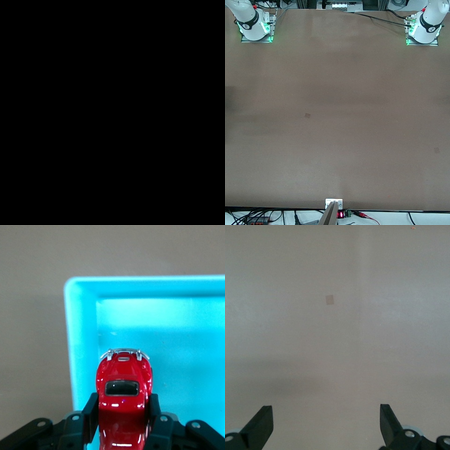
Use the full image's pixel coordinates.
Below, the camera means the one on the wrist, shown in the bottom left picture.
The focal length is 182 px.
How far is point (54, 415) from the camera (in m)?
0.316
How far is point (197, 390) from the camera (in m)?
0.311
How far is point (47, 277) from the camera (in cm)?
28.5
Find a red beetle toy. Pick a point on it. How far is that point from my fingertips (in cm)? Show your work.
Where the fingertips would meet: at (125, 404), depth ≈ 16.4 cm
Red beetle toy: at (122, 389), depth ≈ 12.9 cm
Forward = object depth − fingertip depth = 12.9 − 16.4 = -3.5 cm
Right of the fingertips ≈ 0.0 cm
Down from the fingertips ≈ -2.3 cm
Distance = √(forward² + right² + down²) = √((-3.5)² + 0.0² + (-2.3)²) = 4.2 cm
